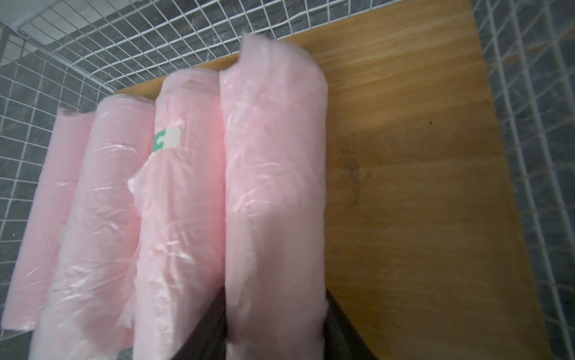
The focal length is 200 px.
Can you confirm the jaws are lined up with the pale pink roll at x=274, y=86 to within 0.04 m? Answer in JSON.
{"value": false}
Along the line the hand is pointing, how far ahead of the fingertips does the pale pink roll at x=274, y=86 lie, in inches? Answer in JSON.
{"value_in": 1.0}
